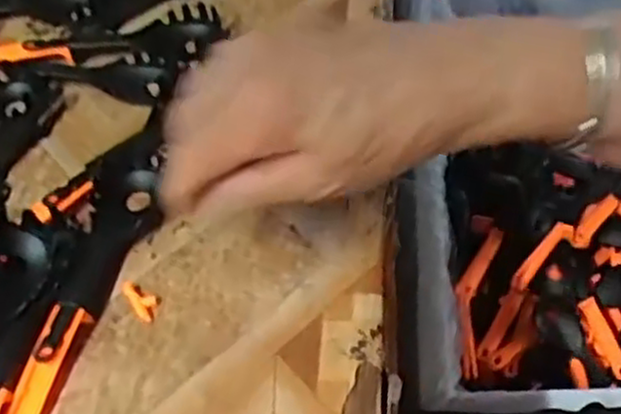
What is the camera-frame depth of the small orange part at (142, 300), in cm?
37.4
